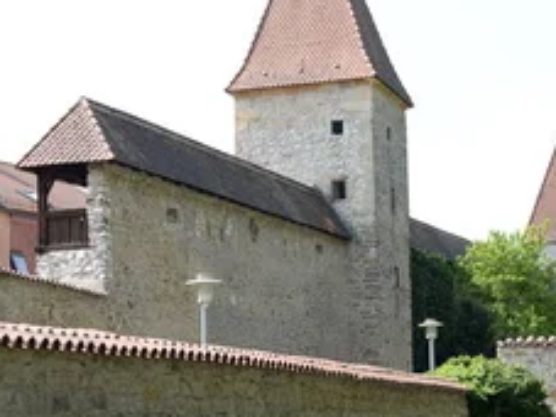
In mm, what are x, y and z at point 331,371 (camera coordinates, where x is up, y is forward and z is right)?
(-1691, 15593, 560)

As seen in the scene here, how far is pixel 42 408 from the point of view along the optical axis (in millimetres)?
10408

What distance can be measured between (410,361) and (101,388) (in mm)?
39755

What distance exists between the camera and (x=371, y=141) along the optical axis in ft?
164

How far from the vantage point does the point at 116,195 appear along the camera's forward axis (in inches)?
1299

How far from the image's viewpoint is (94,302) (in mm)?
30040

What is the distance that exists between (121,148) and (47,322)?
295 inches

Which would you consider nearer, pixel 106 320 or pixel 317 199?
pixel 106 320

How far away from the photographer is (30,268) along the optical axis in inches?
2033

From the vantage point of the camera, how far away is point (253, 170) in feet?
144

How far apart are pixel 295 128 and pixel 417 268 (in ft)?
25.7

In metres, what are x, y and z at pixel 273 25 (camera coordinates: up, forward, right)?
(6.31, 52.62, -0.17)

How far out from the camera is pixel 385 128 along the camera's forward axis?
170 ft

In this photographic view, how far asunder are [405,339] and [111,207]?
20.2 meters

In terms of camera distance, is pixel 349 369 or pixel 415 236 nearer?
pixel 349 369

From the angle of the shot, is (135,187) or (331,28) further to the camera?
(331,28)

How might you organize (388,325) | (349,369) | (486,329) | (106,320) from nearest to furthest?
(349,369)
(106,320)
(388,325)
(486,329)

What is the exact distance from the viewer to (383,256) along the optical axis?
48957mm

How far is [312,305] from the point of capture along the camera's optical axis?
4465 cm

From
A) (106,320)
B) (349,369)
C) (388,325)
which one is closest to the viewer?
(349,369)

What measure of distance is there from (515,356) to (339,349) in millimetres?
22892

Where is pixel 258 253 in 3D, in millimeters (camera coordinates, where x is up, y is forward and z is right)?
(-1230, 40832, -532)

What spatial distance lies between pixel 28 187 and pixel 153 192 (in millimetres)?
25346
